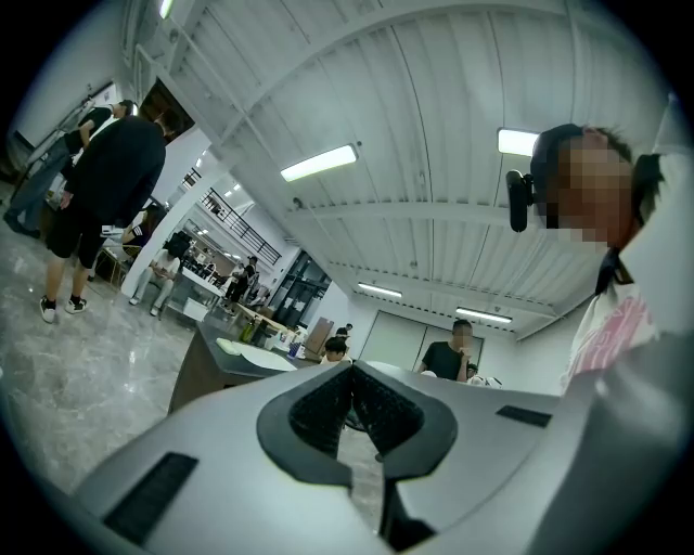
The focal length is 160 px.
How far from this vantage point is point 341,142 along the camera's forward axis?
153.2 cm

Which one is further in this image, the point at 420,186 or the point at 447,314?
the point at 447,314

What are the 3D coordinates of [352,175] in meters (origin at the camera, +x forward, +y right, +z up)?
(1.881, 0.046, 1.342)

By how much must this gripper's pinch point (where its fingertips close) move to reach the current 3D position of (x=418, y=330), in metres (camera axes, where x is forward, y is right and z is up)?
(4.271, 1.954, -1.384)

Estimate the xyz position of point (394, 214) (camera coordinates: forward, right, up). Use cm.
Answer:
(194.6, 56.5, 83.3)

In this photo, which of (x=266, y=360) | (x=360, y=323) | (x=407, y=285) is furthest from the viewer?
(x=360, y=323)

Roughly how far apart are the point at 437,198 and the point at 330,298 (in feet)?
14.93

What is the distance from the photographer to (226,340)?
0.66m

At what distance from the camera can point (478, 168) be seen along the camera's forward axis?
1132mm

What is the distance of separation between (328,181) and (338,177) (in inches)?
8.65

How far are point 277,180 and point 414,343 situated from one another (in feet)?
16.58

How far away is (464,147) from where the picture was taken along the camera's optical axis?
3.441 feet

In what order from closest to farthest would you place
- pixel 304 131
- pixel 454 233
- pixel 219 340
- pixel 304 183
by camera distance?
pixel 219 340 < pixel 304 131 < pixel 454 233 < pixel 304 183

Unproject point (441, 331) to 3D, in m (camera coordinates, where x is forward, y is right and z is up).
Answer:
(4.168, 2.613, -1.451)

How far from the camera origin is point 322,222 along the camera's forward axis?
10.121 ft

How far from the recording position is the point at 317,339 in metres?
5.09

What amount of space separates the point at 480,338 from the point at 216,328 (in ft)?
17.81

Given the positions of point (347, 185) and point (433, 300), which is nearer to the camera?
point (347, 185)

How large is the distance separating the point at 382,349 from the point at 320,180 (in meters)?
4.41

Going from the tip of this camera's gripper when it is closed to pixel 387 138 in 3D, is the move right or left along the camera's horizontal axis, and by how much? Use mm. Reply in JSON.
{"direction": "right", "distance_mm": 370}

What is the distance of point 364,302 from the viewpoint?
5.12 metres

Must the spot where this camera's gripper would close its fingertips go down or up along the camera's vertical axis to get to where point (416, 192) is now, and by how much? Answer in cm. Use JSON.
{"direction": "up", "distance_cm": 108.2}

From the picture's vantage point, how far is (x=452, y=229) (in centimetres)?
189.7

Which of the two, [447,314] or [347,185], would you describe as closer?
[347,185]

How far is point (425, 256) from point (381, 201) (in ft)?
3.98

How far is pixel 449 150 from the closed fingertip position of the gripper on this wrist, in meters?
1.87

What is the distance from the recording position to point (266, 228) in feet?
19.33
